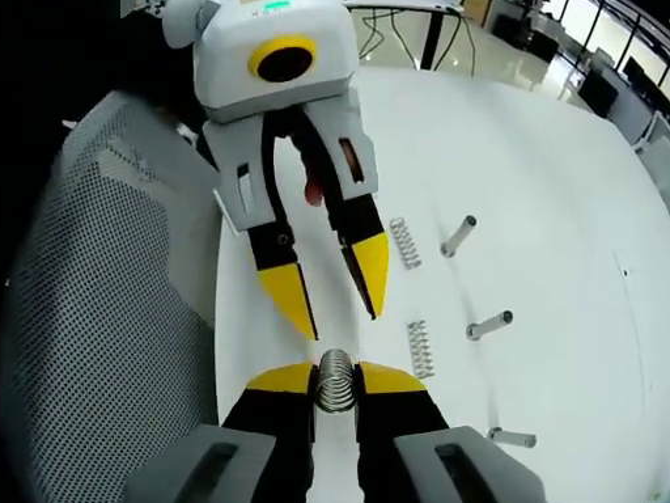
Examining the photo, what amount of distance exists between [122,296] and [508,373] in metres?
0.346

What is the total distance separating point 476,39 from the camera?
9.591 feet

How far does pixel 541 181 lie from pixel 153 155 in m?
0.509

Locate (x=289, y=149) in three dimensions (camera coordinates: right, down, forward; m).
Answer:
(-0.056, -0.127, 0.328)

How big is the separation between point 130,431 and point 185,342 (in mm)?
105

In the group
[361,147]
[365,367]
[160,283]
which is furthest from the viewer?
[160,283]

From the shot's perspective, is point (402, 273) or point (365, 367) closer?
point (365, 367)

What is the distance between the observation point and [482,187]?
0.315 metres

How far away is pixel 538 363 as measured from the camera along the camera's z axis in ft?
0.699

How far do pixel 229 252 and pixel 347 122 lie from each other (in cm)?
18.1

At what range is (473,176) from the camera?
32.3 cm

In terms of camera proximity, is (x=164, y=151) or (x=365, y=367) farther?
(x=164, y=151)

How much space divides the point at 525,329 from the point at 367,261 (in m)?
0.214

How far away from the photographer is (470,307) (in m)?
0.243

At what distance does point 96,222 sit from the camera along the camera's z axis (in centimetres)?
15.5

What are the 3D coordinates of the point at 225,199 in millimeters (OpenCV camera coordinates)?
(-55, -26, 130)

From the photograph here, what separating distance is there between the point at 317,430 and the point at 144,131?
0.306 m

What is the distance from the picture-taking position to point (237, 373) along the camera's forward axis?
208mm

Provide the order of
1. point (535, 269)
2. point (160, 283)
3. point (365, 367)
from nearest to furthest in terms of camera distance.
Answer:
point (365, 367) < point (160, 283) < point (535, 269)

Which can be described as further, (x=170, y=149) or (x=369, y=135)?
(x=369, y=135)

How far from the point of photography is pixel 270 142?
14.2cm

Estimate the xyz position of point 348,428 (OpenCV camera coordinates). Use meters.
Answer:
(0.012, 0.143, 0.191)

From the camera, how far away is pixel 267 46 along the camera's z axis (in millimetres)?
76
